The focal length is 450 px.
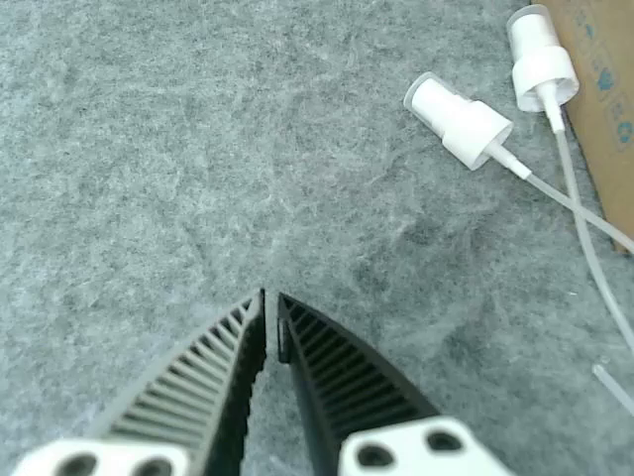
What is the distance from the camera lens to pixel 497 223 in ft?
0.583

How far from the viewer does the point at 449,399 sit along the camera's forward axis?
0.155 m

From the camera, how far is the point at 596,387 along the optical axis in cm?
15.2

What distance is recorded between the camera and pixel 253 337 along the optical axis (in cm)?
11.8

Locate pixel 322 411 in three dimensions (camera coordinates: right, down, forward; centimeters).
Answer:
(0.1, 3.4, 8.9)

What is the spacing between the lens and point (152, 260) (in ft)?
0.591

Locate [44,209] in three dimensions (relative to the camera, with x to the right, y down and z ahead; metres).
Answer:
(-0.116, -0.014, 0.191)

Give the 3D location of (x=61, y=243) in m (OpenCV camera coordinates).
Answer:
(-0.105, 0.001, 0.185)

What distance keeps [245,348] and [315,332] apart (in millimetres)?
21

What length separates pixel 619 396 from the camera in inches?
5.87

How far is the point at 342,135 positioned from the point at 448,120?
0.146 ft

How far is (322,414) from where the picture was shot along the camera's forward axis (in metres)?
0.088

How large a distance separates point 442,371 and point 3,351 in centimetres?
16.5

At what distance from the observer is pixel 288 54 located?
0.213m

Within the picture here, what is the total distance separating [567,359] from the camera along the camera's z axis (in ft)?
0.515

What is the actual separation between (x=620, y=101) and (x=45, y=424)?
0.243 m

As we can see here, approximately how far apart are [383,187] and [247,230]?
0.059 m

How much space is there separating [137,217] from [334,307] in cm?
9.1
